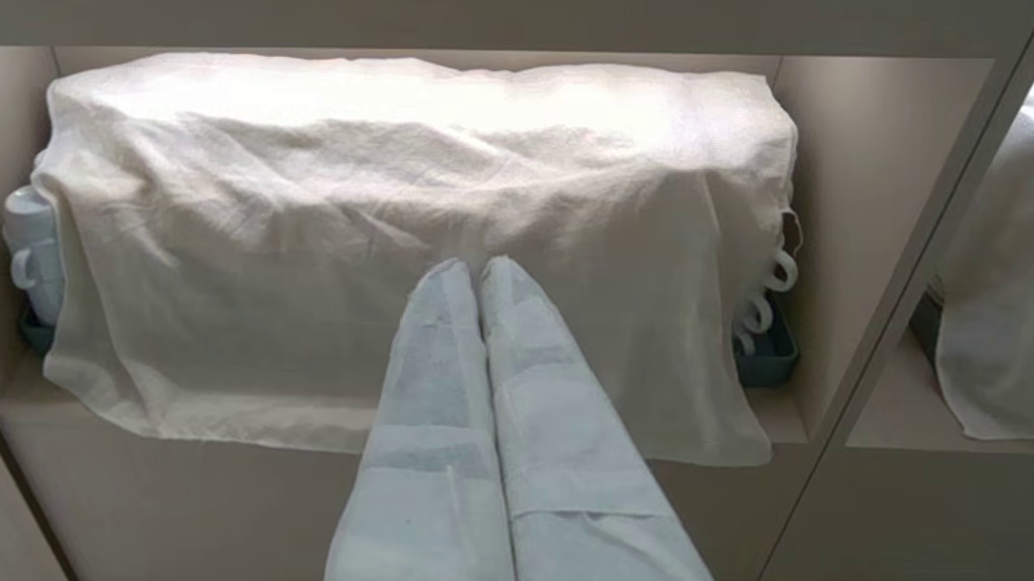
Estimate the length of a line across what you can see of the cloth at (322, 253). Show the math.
Actual size ≈ 67.6 cm
Edges: (63, 245), (767, 268)
Apparent size = sqrt((767 - 63)^2 + (268 - 245)^2) = 704 px
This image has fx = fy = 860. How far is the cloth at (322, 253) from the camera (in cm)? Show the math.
Distance from the camera = focal length * actual size / apparent size = 860 * 67.6 / 704 = 82.6 cm
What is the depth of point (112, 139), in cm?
86.1
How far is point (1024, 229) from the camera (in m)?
0.810
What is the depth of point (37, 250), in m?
0.837
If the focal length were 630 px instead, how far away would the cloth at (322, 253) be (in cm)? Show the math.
Distance from the camera = focal length * actual size / apparent size = 630 * 67.6 / 704 = 60.5 cm
